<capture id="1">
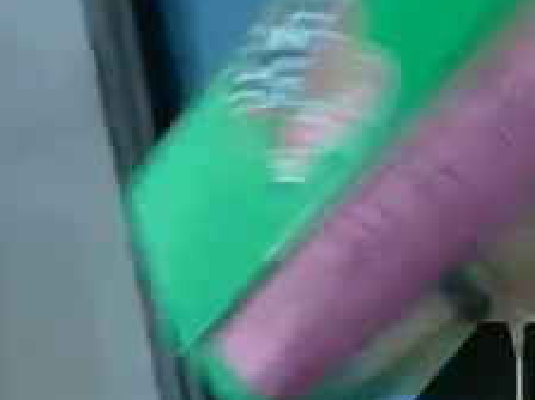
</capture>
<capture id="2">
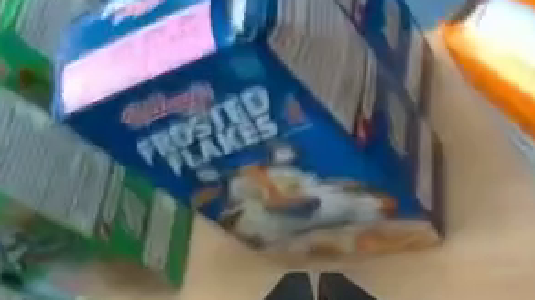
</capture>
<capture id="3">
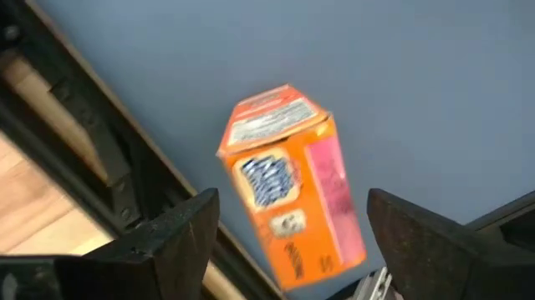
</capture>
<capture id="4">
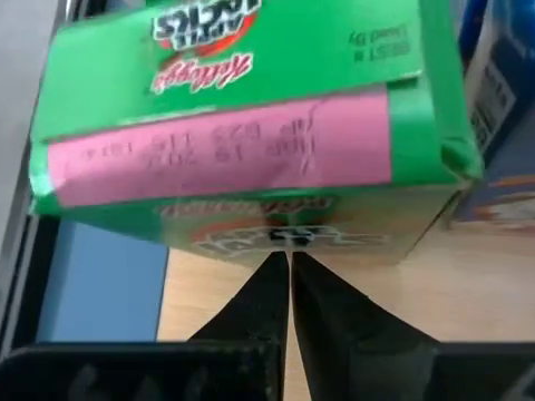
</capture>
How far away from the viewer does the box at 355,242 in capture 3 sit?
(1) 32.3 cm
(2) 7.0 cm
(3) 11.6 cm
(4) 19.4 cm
(3) 11.6 cm
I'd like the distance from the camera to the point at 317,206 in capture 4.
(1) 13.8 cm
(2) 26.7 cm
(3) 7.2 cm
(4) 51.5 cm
(3) 7.2 cm
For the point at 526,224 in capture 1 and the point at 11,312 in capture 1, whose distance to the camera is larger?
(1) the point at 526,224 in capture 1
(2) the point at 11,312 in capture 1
(2) the point at 11,312 in capture 1
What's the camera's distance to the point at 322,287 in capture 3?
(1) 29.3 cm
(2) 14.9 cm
(1) 29.3 cm
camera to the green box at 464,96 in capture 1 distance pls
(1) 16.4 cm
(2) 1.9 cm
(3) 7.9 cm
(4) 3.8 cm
(3) 7.9 cm
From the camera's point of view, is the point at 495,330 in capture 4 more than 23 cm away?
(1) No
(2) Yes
(1) No
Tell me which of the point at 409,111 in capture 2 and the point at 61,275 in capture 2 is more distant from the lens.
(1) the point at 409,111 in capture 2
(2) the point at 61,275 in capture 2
(2) the point at 61,275 in capture 2
